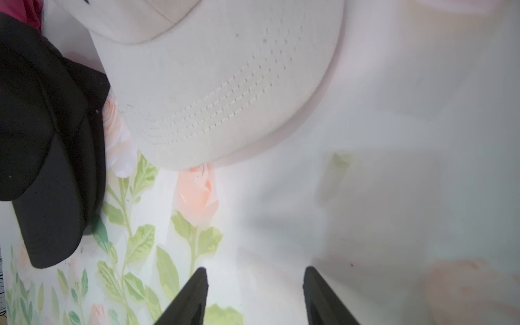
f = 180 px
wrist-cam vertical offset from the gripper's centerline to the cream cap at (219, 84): 8.2 centimetres up
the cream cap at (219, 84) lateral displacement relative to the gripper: 2.2 centimetres to the left
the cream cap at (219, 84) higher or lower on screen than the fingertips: higher
